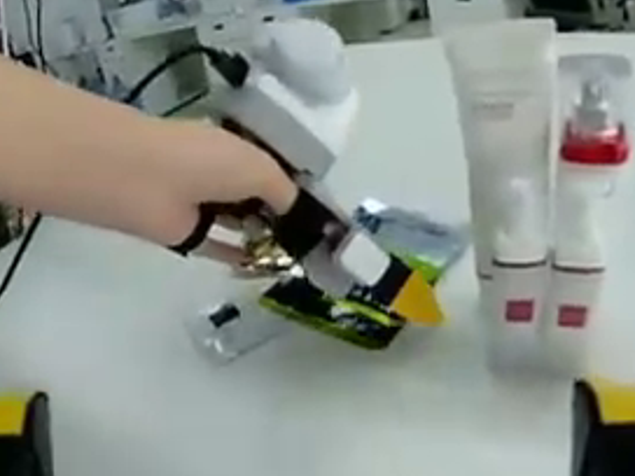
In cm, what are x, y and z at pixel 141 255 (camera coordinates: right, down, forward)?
(-17.8, 2.1, 47.4)

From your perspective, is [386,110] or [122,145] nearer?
[122,145]

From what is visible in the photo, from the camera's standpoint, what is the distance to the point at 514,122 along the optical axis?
236 millimetres

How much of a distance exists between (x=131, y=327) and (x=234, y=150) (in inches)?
8.53

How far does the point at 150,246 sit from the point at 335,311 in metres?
0.237

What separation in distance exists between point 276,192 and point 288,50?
0.074m

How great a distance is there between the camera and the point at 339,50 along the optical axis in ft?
0.807

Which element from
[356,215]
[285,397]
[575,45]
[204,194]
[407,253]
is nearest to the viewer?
[204,194]

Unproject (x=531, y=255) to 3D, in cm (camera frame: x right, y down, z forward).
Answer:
(10.1, 1.0, 21.8)

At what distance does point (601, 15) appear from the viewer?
2690 millimetres

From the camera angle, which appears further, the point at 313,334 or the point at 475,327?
the point at 313,334

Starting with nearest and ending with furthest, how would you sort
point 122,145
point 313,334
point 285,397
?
point 122,145
point 285,397
point 313,334

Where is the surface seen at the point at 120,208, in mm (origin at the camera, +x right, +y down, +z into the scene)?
(-88, -11, 206)

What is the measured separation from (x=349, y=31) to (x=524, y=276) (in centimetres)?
319.8

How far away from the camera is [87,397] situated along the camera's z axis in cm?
30.9

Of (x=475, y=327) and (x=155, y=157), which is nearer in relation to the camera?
(x=155, y=157)

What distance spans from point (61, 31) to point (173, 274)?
4.203 m

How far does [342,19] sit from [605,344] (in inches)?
124.20

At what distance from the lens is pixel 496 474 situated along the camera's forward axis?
0.212m

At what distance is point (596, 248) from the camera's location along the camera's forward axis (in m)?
0.201

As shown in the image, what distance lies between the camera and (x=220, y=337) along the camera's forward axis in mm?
346

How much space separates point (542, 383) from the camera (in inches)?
9.89

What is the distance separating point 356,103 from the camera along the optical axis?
27.9 cm
